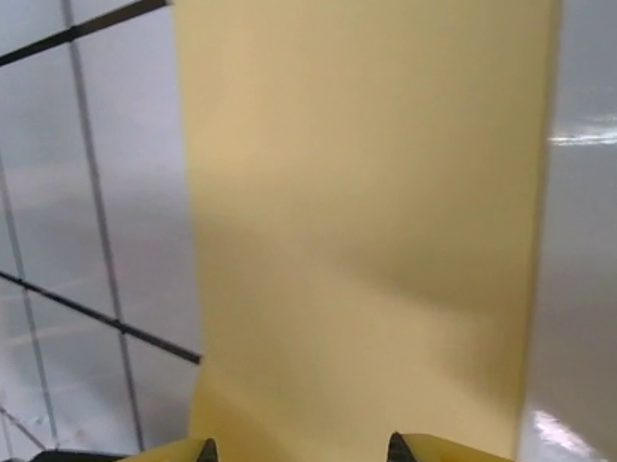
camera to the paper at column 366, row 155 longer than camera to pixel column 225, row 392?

No.

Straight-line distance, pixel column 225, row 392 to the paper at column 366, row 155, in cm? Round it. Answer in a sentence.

They're about 9 cm apart.

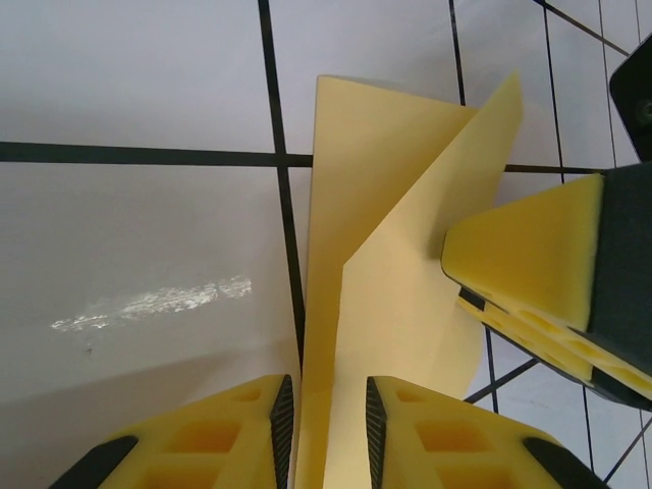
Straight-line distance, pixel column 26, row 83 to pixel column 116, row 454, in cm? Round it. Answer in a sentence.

They're about 7 cm apart.

